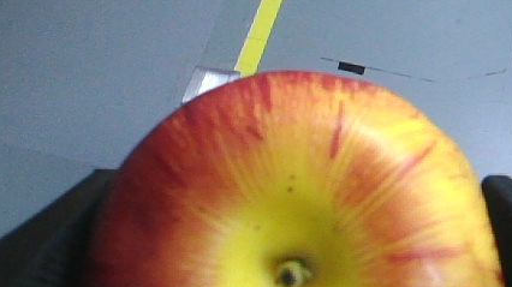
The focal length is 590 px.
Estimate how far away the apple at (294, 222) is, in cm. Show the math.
Actual size ≈ 6.5 cm
Endpoints: (95, 222), (488, 222)
Size in the image = 488 − 95 = 393 px
Depth = focal length × actual size ÷ size in the image = 590 × 6.5 ÷ 393 = 9.8 cm
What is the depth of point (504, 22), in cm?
134.9
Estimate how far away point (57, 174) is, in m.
1.308
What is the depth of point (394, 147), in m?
0.097
